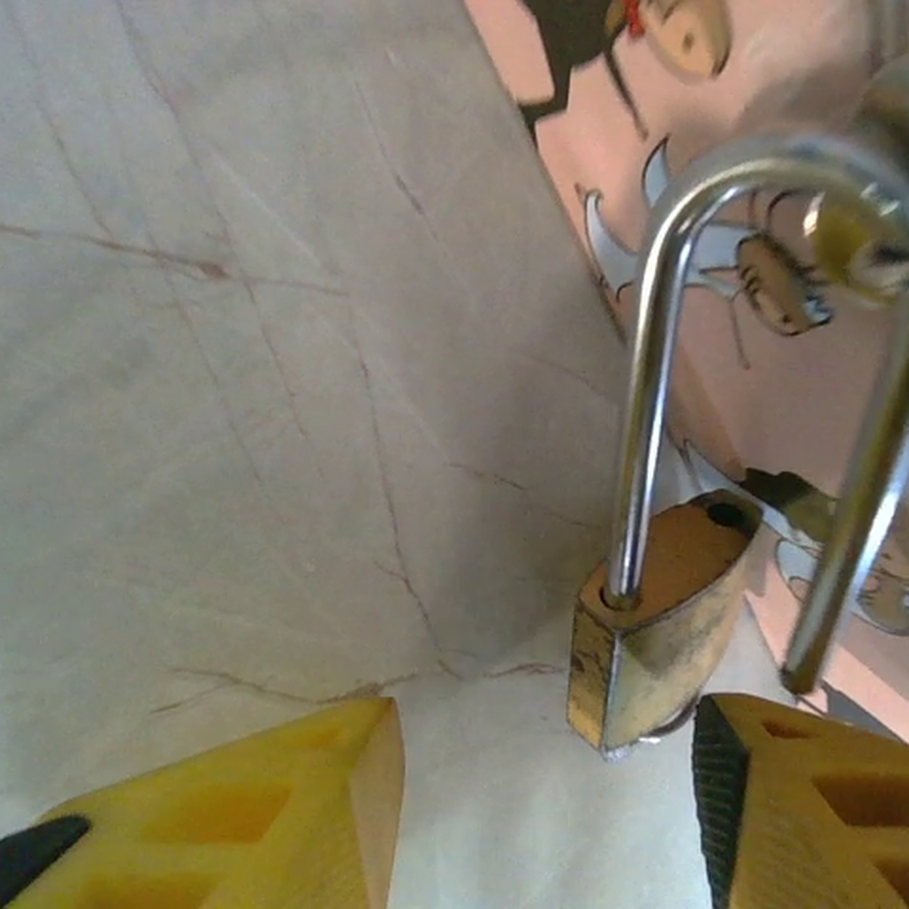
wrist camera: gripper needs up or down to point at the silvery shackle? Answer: up
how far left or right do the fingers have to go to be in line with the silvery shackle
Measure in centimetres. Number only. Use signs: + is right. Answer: +0.8
